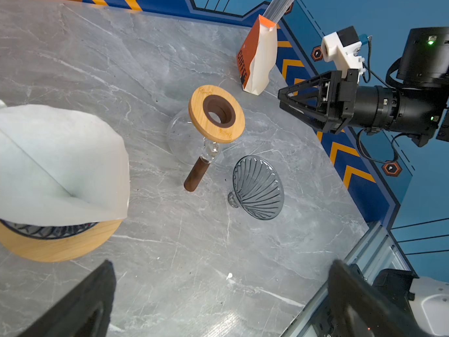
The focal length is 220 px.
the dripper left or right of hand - Right.
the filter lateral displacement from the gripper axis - Left by 7 inches.
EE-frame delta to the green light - Right by 10 inches; up by 3 inches; forward by 9 inches.
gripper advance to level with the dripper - 12 inches.
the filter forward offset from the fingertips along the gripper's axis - 4 inches.
